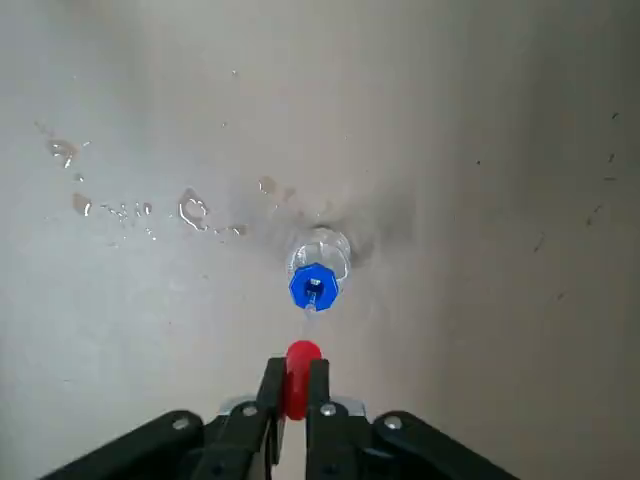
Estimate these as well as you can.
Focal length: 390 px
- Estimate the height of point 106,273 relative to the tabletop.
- 0.0 cm
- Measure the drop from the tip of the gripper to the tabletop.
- 23.5 cm
